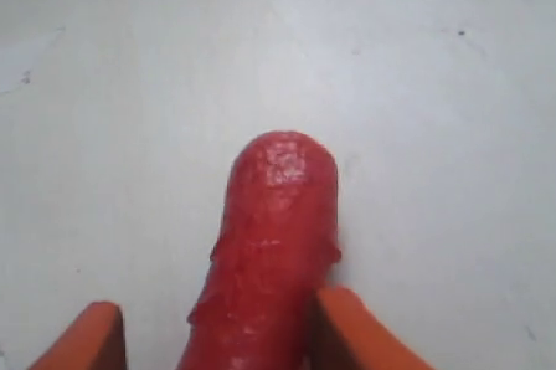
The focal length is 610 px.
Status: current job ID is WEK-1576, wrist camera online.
How distant is the red ridged sausage seen at (255, 317) from the gripper fingertips? Roughly is fine. Don't use digits.
One centimetre.

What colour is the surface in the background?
The surface is a pale off-white or light grey.

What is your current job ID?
My current job ID is WEK-1576.

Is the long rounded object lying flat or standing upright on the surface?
Lying flat

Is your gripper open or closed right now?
My gripper is open, with its two fingers apart.

